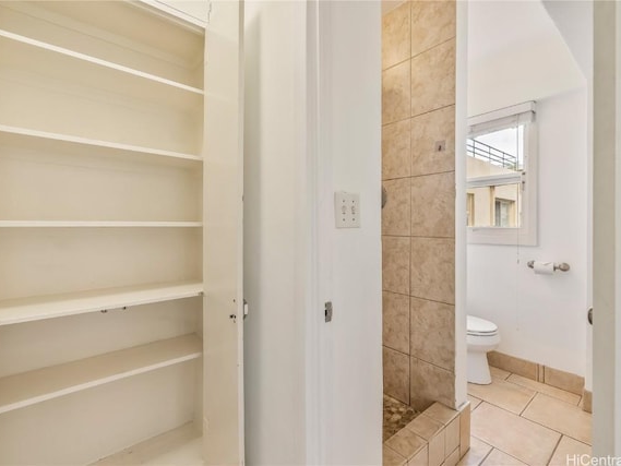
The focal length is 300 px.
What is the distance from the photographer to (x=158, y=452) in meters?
1.27

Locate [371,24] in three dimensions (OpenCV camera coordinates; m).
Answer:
(0.20, -0.70, 1.01)

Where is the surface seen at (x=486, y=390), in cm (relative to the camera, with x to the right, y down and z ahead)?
(124, 111, 213)

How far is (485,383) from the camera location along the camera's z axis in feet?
7.22

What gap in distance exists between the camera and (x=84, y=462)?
47.3 inches

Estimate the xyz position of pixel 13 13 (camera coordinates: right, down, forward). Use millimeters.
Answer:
(-1081, -798, 1075)

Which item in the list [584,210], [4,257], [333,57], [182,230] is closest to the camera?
[333,57]

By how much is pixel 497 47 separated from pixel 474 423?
8.26 ft

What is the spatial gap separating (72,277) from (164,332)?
17.7 inches

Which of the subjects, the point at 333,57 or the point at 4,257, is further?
the point at 4,257

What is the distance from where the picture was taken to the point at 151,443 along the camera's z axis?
132 cm

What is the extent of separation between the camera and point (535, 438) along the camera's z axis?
164 cm

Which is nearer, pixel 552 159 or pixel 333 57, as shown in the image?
pixel 333 57

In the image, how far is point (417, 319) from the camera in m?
1.75

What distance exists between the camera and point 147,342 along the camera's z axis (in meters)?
1.36

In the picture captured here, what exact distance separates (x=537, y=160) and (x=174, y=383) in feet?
9.21

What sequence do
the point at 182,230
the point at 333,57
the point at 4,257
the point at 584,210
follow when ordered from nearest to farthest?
the point at 333,57 < the point at 4,257 < the point at 182,230 < the point at 584,210

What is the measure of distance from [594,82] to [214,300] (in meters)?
1.10

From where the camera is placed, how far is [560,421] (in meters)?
1.78

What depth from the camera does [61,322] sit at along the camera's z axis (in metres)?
1.18

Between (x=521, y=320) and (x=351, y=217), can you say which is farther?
(x=521, y=320)

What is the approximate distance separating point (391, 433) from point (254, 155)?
1.48 m

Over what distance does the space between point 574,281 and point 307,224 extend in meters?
2.26
